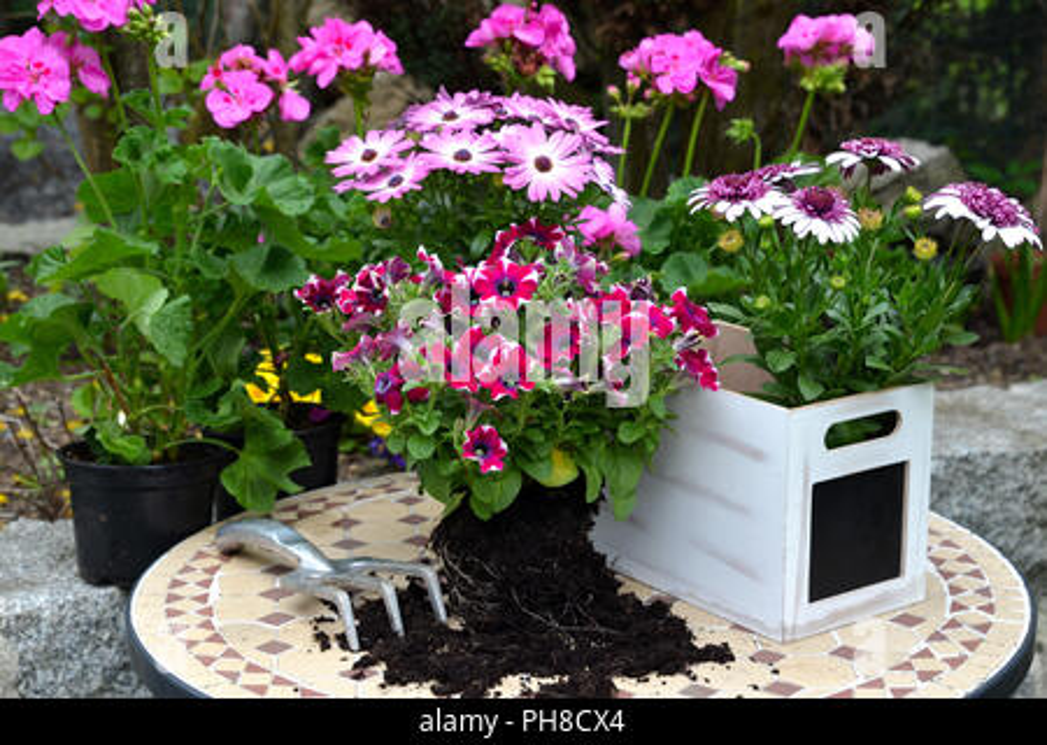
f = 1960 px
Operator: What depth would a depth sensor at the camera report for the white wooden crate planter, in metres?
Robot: Roughly 1.3 m.
